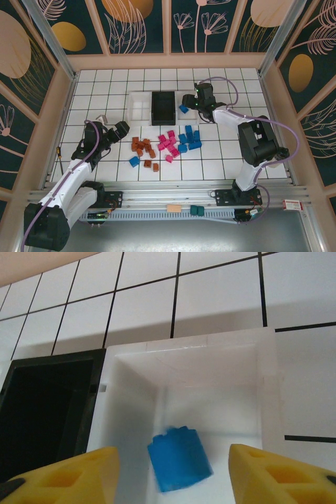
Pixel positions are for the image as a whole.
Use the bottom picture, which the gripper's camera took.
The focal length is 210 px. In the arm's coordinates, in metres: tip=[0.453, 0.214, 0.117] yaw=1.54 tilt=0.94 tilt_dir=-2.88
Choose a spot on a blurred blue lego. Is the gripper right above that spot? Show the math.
Blurred blue lego: at (180, 459)
Spot straight below the gripper: (209, 463)
Offset right in the image ≈ -0.018 m
Offset up in the image ≈ 0.002 m
Image right, in the arm's axes = (cos(yaw), sin(yaw)) = (cos(1.54), sin(1.54)) = (0.031, 1.000)
Image up, in the arm's axes = (-sin(yaw), cos(yaw)) = (-1.000, 0.031)
Move = offset right × image right + offset up × image up = -0.018 × (0.031, 1.000) + 0.002 × (-1.000, 0.031) = (-0.003, -0.018) m
Target = tip + move = (0.453, 0.214) + (-0.003, -0.018) = (0.450, 0.196) m
Length of the move = √((-0.003)² + (-0.018)²) = 0.018 m
Lined up (within 0.02 m)? 0.018 < 0.02, so yes
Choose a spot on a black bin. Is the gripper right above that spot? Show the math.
Black bin: at (47, 404)
Spot straight below the gripper: (209, 463)
Offset right in the image ≈ -0.174 m
Offset up in the image ≈ 0.066 m
Image right, in the arm's axes = (cos(yaw), sin(yaw)) = (cos(1.54), sin(1.54)) = (0.031, 1.000)
Image up, in the arm's axes = (-sin(yaw), cos(yaw)) = (-1.000, 0.031)
Move = offset right × image right + offset up × image up = -0.174 × (0.031, 1.000) + 0.066 × (-1.000, 0.031) = (-0.071, -0.172) m
Target = tip + move = (0.453, 0.214) + (-0.071, -0.172) = (0.382, 0.042) m
Length of the move = √((-0.071)² + (-0.172)²) = 0.186 m
Lined up (within 0.02 m)? 0.186 ≥ 0.02, so no
